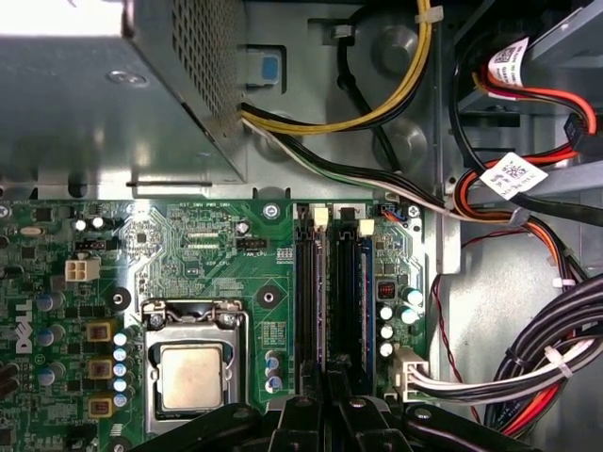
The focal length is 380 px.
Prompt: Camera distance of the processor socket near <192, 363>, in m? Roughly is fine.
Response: 0.18 meters

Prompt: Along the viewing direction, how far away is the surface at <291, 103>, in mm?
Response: 201 millimeters

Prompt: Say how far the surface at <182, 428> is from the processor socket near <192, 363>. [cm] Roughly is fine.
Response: 10 centimeters

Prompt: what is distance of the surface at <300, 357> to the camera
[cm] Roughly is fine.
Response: 18 centimeters

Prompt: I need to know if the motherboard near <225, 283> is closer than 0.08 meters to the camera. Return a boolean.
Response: false

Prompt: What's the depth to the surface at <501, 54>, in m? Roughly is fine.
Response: 0.14 meters

